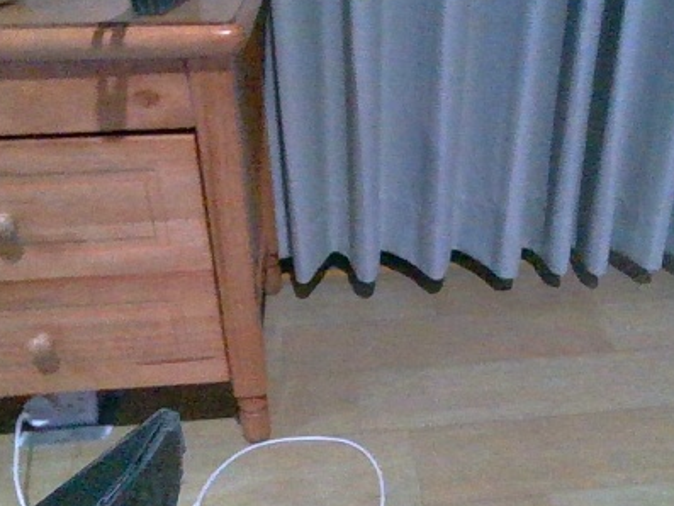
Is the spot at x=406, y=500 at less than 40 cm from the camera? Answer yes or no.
No

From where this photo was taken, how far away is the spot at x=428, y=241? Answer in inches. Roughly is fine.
43

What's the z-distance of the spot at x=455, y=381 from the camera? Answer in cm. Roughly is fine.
98

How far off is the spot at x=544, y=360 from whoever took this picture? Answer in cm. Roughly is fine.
101

